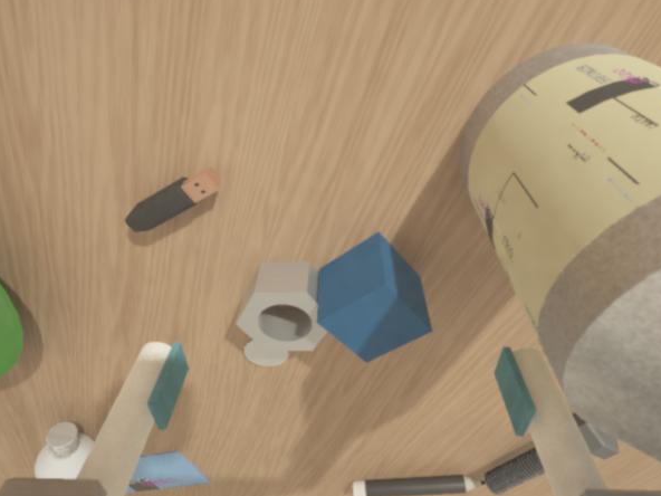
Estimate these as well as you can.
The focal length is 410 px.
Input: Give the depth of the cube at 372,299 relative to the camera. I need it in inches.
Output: Maybe 6 inches.
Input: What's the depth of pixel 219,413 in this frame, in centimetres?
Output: About 27 centimetres.
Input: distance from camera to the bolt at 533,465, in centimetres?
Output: Looks like 27 centimetres.
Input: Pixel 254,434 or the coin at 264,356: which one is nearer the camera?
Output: It's the coin at 264,356.
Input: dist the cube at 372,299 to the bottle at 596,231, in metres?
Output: Best guess: 0.09 metres.
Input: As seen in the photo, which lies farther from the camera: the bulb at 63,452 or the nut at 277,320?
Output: The farther one is the bulb.
